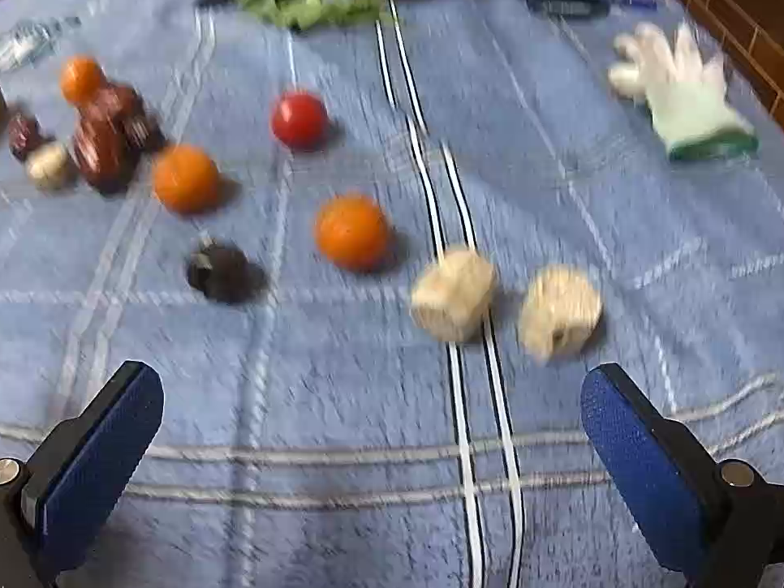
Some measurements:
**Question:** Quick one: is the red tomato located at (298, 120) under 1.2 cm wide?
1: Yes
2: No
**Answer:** 2: No

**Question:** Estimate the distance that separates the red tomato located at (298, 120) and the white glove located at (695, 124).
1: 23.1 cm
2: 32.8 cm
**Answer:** 1: 23.1 cm

